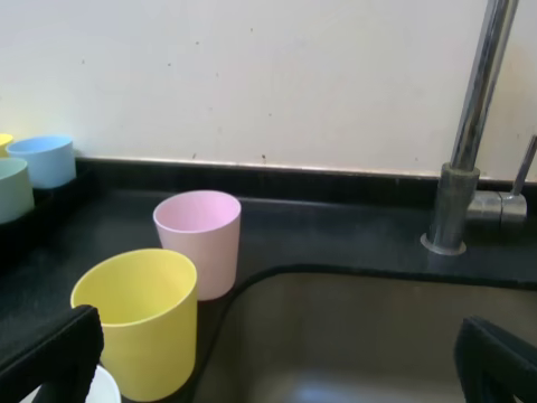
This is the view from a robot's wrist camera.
In this picture, the faucet is left of the gripper or right?
Answer:
right
How far in front of the tool tip does the faucet sit along the approach axis, ignoring sideways offset?
Answer:
around 0.256m
